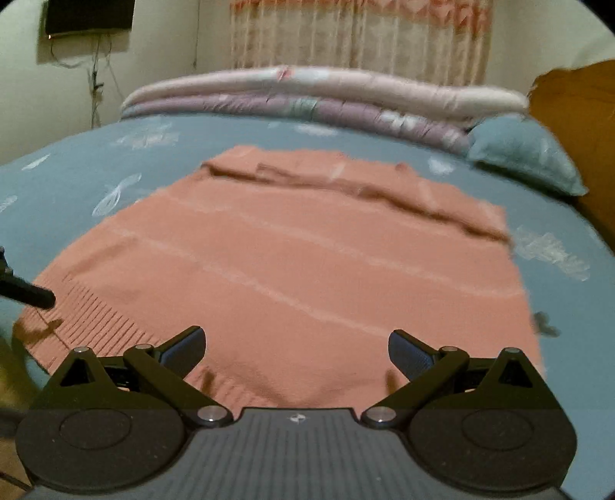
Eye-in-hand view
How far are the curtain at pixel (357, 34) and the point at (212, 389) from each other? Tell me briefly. About 103.7 in.
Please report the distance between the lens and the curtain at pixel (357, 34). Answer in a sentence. I'd estimate 70.4 in.
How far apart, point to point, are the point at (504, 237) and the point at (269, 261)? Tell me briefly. Approximately 11.7 in.
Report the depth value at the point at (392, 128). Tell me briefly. Roughly 33.5 in.
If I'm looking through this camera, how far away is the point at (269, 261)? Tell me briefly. Approximately 9.7 in.
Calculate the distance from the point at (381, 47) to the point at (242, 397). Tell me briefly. 102.1 in or so.
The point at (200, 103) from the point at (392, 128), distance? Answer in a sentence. The distance is about 31.1 in.
